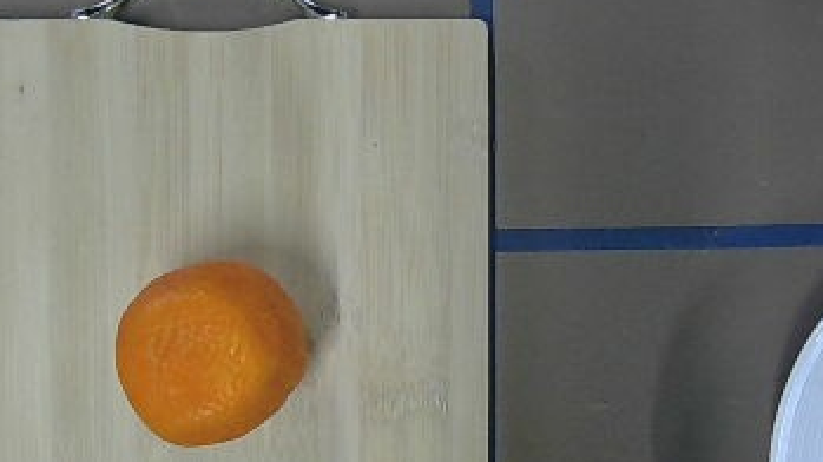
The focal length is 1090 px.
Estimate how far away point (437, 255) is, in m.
0.47
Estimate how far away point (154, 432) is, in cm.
42.7
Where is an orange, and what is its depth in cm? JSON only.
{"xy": [213, 342], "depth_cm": 41.2}
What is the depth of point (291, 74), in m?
0.46
